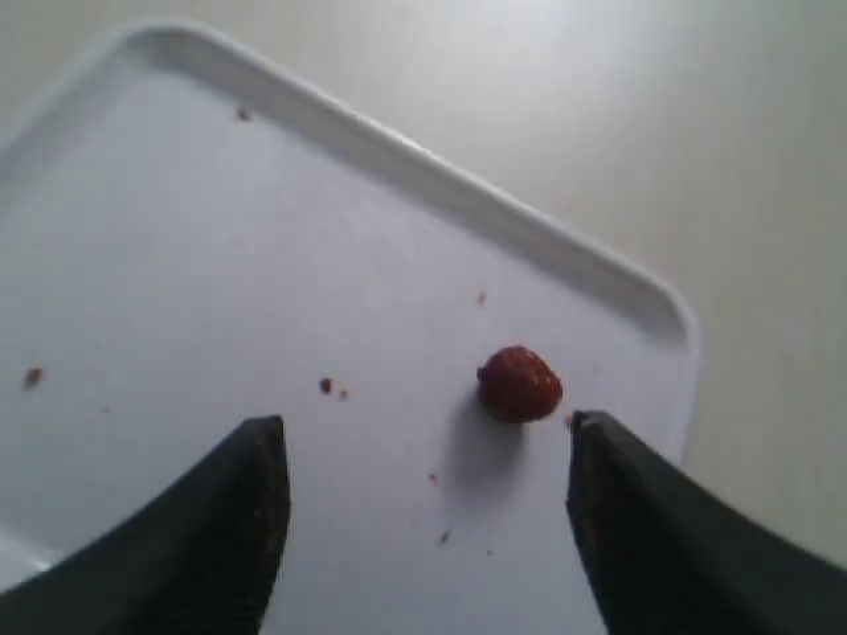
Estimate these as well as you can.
Please state the horizontal and vertical adjustment that aligns the gripper's axis with the white rectangular tray located at (199, 238). Give it in cm.
The in-plane displacement between the gripper axis and the white rectangular tray located at (199, 238) amounts to 7.9 cm to the left and 0.7 cm up.
i need the depth for the white rectangular tray located at (199, 238)
Give it in cm.
The estimated depth of the white rectangular tray located at (199, 238) from the camera is 22.9 cm.
